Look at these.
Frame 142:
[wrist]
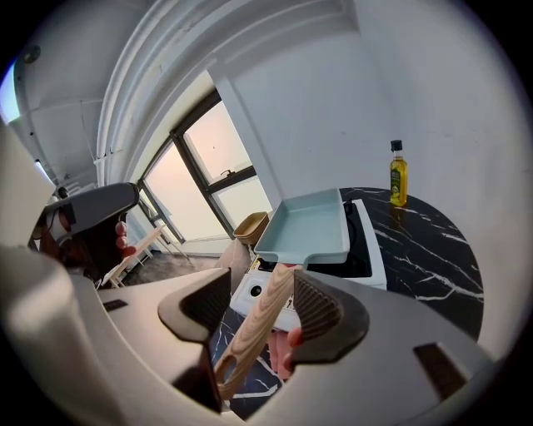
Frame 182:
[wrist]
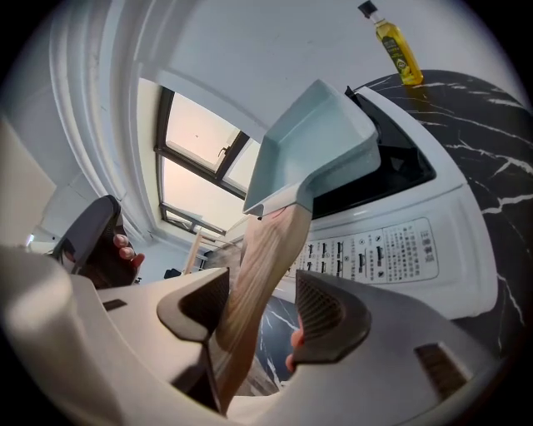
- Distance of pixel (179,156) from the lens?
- 133.6 cm.
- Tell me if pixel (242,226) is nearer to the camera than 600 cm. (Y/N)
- Y.
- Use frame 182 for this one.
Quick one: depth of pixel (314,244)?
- 12.2 cm.
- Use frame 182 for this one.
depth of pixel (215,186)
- 180.7 cm.
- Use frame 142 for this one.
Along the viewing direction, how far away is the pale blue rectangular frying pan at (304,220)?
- 31.0 cm.
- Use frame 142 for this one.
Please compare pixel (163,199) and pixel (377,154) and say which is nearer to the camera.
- Pixel (377,154).
